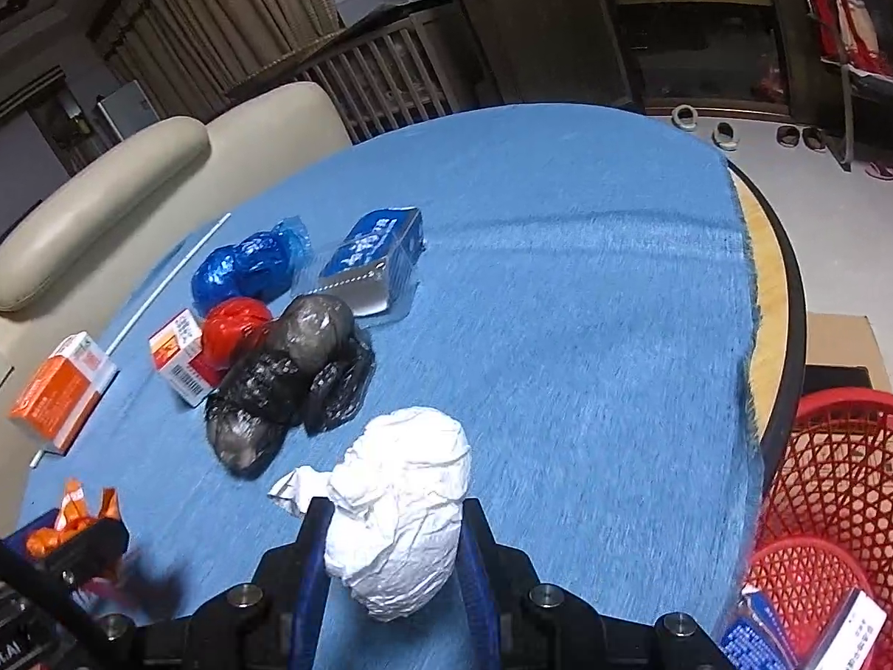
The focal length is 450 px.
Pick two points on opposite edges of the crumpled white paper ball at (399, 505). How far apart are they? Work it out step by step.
Actual size ≈ 4.5 cm
Edges: (355, 440), (449, 579)
Apparent size = √((449 - 355)² + (579 - 440)²) = 168 px
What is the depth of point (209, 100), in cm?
318.2
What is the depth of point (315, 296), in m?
0.266
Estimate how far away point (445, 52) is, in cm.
167.1
